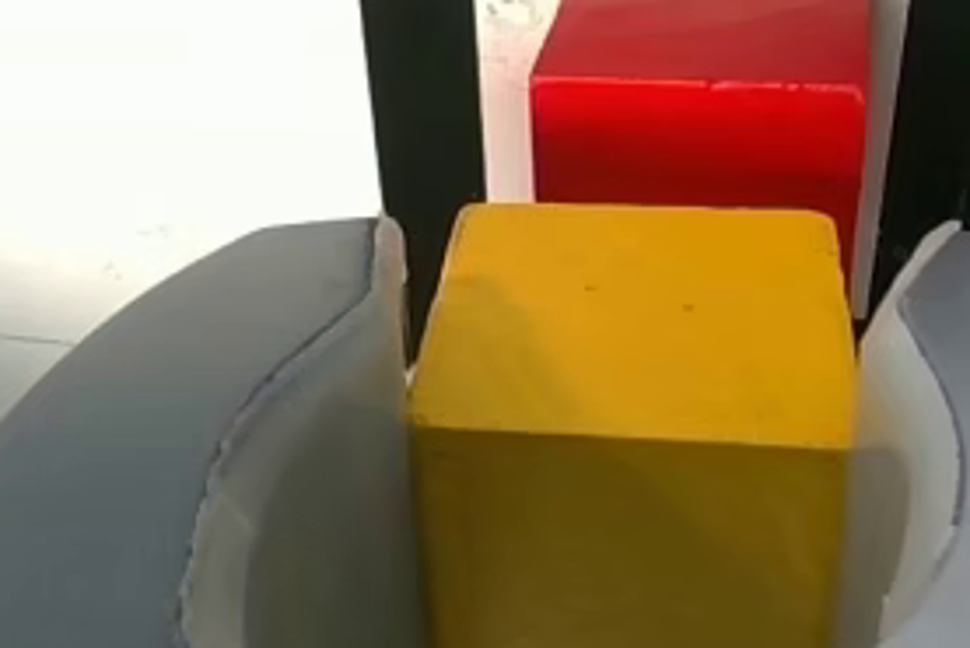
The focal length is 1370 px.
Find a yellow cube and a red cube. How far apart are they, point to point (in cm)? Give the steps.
Yellow cube: pixel (632, 450), depth ~ 11.6 cm
Red cube: pixel (705, 117), depth ~ 16.1 cm
Offset across the image ~ 4.0 cm
Depth offset = 16.1 - 11.6 = 4.5 cm
Total distance = sqrt(offset across the image**2 + depth offset**2) = sqrt(4.0**2 + 4.5**2) = 6.0 cm
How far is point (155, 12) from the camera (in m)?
0.22
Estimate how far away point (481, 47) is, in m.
0.21
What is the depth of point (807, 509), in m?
0.12
